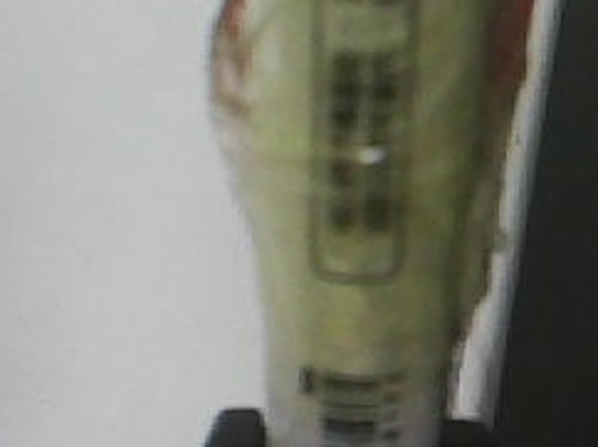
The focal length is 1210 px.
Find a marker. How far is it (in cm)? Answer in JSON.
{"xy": [366, 112], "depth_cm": 7.3}
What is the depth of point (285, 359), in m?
0.09
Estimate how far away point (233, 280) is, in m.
0.25
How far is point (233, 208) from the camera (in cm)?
25.7
